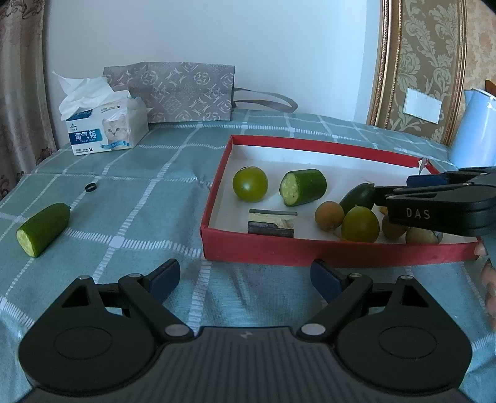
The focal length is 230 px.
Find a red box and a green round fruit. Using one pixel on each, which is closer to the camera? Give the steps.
Red box: pixel (310, 250), depth ≈ 15.8 cm
Green round fruit: pixel (249, 184), depth ≈ 22.1 cm
Depths: 15.8 < 22.1
Answer: red box
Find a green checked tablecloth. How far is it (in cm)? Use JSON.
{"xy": [139, 198], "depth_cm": 23.6}
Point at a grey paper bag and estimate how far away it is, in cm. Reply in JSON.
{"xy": [183, 92], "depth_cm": 41.6}
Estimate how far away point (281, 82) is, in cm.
66.7
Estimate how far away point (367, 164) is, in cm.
30.8
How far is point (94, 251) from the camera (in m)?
0.172
